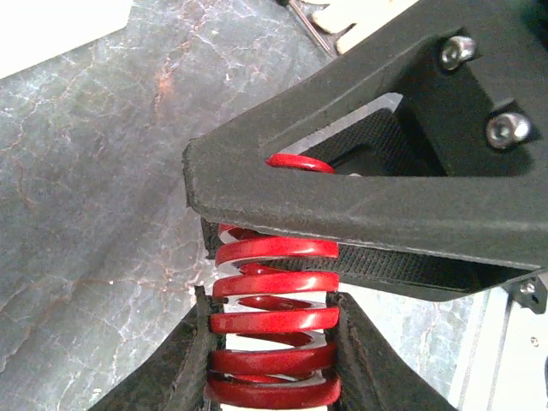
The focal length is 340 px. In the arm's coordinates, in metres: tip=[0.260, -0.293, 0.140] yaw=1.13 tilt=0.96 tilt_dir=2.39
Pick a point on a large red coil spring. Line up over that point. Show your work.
Large red coil spring: pixel (274, 287)
Going straight down, the gripper lands at: (281, 326)
Gap right in the image ≈ -0.010 m
Gap up in the image ≈ 0.006 m
Image right, in the arm's axes = (cos(yaw), sin(yaw)) = (cos(1.13), sin(1.13)) = (0.427, 0.904)
Image up, in the arm's axes = (-sin(yaw), cos(yaw)) = (-0.904, 0.427)
Move = gap right · image right + gap up · image up = -0.010 · (0.427, 0.904) + 0.006 · (-0.904, 0.427) = (-0.010, -0.006) m
Target = tip + move = (0.260, -0.293) + (-0.010, -0.006) = (0.250, -0.299) m
Length of the move = √((-0.010)² + (-0.006)²) = 0.012 m
Already lined up (within 0.02 m)? 0.012 < 0.02, so yes
